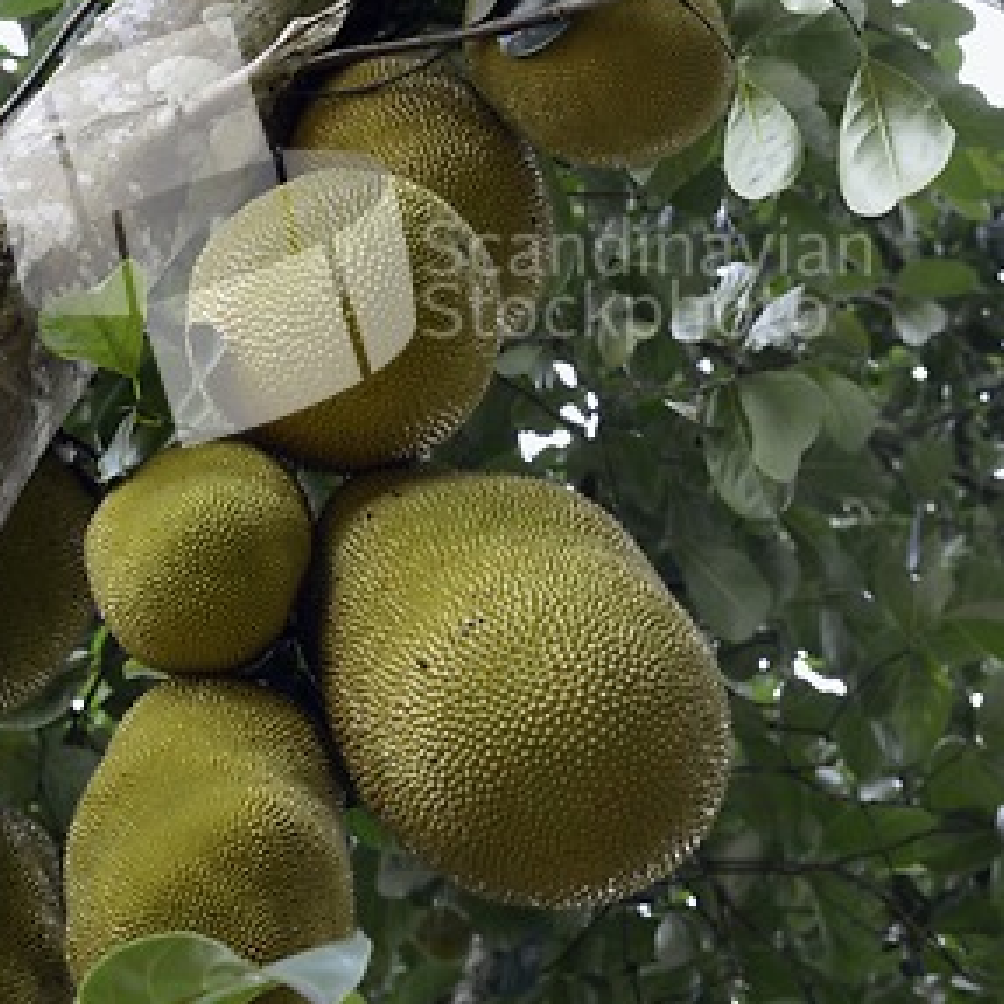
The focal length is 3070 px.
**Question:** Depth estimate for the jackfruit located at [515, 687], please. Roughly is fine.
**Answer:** ~1.9 m

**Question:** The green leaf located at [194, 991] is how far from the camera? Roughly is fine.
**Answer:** ~1.6 m

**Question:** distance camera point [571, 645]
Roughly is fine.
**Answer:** ~2.0 m

